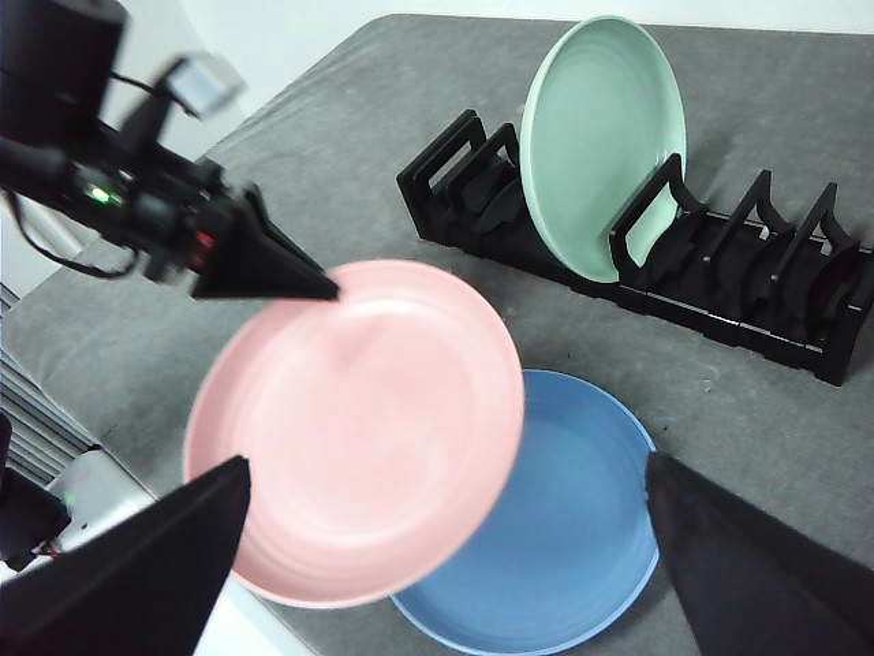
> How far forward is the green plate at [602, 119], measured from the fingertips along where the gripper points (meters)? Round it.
0.41 meters
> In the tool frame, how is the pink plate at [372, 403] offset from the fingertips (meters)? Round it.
Left 0.05 meters, then down 0.11 meters, then forward 0.23 meters
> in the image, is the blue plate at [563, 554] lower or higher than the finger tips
Lower
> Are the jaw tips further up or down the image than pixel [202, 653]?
Up
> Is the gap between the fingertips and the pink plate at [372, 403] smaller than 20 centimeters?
No
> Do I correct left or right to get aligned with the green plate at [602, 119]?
Right
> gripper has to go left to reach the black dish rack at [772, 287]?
No
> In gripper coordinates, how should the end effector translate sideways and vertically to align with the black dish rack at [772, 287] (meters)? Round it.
Right 0.21 meters, then down 0.05 meters
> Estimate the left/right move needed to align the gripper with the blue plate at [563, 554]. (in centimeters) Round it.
Right 7 centimeters
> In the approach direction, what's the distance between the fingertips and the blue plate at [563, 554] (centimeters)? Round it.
21 centimeters
